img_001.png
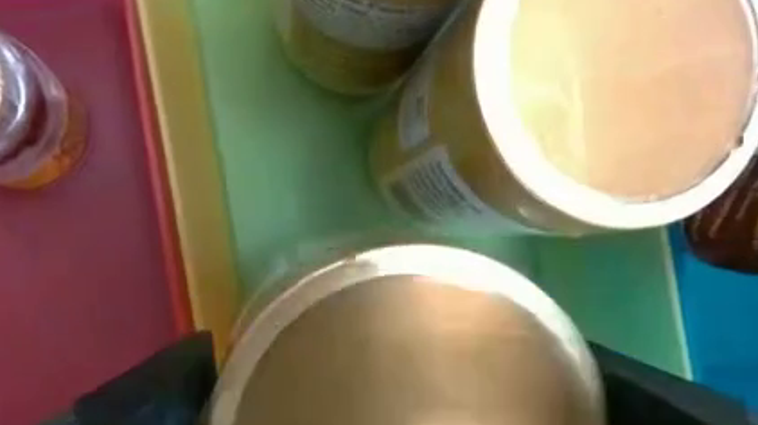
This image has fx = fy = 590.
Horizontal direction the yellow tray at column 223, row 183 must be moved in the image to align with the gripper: right.
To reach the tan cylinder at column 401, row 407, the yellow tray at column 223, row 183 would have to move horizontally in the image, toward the right.
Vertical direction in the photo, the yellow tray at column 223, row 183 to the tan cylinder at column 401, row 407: down.
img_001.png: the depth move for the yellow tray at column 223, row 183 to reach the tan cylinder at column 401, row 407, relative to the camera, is closer
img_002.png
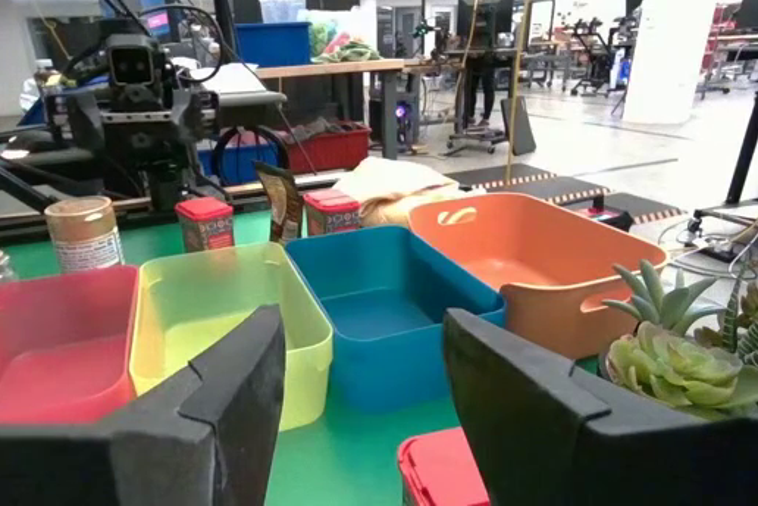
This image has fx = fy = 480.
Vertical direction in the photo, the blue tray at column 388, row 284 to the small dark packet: up.
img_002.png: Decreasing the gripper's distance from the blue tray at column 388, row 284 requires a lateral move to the right.
